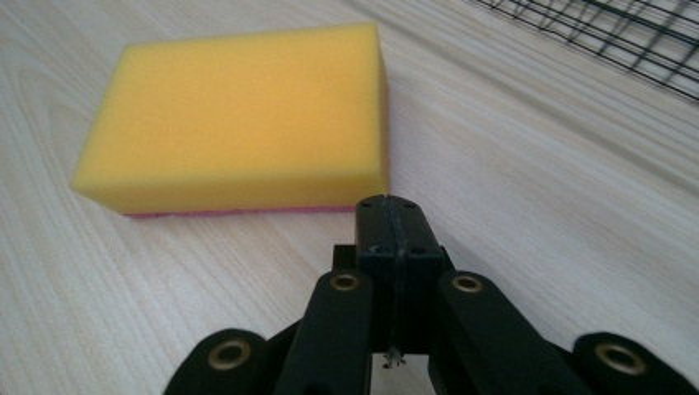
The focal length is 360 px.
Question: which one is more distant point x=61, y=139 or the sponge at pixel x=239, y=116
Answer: It's point x=61, y=139.

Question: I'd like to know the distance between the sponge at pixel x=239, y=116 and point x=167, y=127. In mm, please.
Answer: About 27mm.

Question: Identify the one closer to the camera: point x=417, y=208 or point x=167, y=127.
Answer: Going with point x=417, y=208.

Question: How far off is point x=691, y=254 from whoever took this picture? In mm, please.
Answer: About 115mm from the camera.

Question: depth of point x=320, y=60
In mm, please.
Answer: The camera is 132mm from point x=320, y=60.

